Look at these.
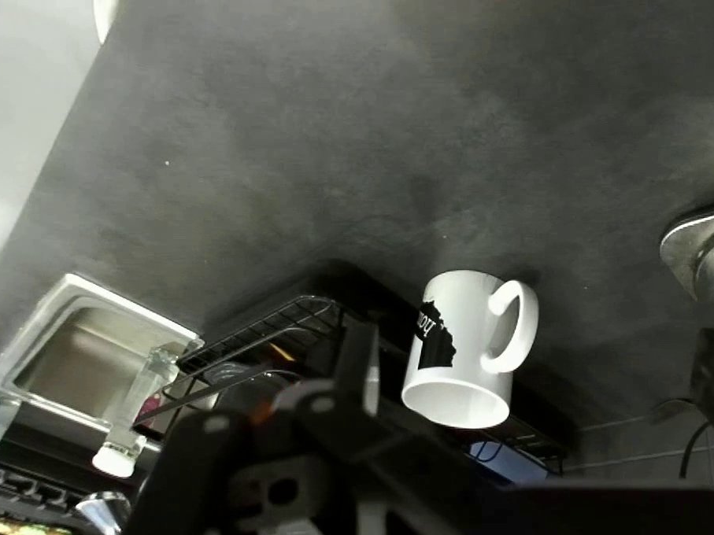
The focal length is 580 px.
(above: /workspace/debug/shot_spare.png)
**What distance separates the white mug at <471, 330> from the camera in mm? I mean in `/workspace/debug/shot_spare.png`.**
457 mm

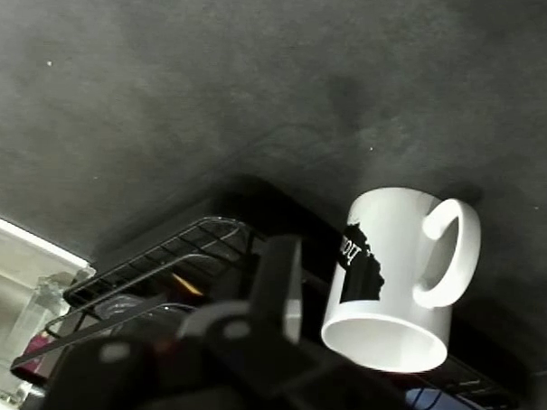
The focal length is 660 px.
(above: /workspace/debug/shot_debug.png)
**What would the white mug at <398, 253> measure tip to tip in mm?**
133 mm

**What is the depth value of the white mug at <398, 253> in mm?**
449 mm

